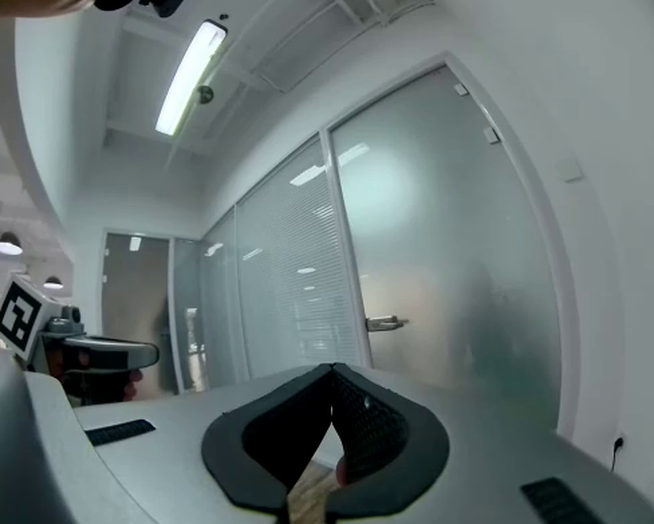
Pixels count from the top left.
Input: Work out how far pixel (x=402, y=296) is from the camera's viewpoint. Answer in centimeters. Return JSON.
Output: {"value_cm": 84}
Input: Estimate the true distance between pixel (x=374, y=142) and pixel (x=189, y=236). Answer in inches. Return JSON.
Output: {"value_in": 104}
